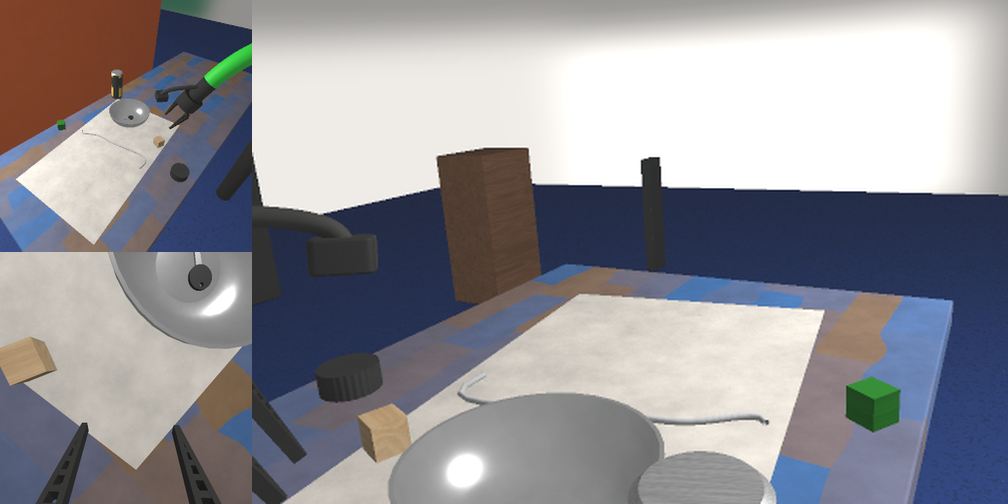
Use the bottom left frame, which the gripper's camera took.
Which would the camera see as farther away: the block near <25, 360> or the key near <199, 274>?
the key
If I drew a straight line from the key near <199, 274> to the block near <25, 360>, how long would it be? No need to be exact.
approx. 18 centimeters
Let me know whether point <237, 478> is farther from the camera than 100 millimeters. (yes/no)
yes
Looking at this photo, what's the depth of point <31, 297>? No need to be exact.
approx. 15 centimeters
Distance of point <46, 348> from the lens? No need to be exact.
approx. 15 centimeters
